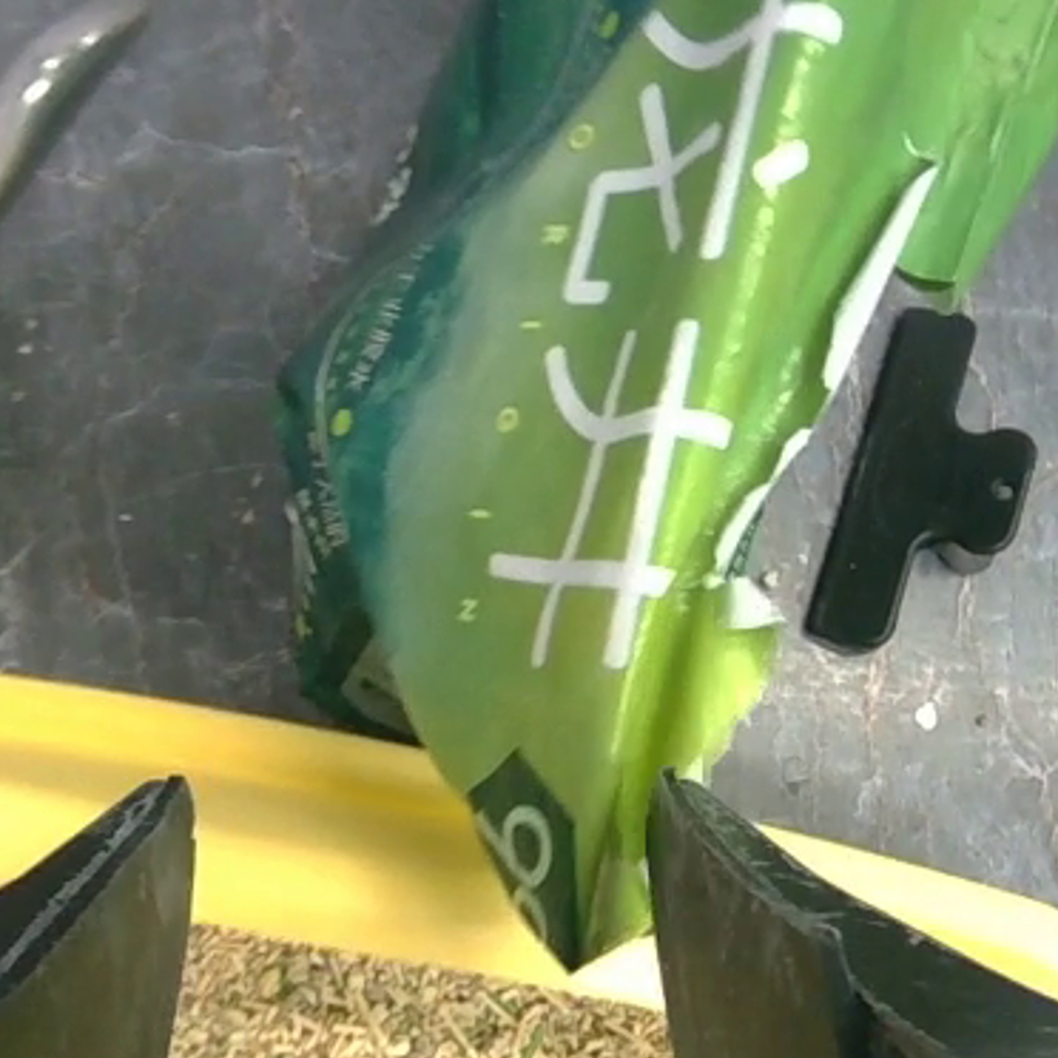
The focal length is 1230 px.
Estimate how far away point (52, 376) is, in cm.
33.7
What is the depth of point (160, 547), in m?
0.333
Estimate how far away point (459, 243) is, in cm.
19.0
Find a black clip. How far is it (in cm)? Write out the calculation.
Position in the image: (942, 479)
Opposite edges: (852, 469), (1015, 519)
Size in pixels = √((1015 - 852)² + (519 - 469)²) = 170 px
Physical size ≈ 4.5 cm
Distance = focal length · physical size / size in pixels = 1230 · 4.5 / 170 = 32.6 cm
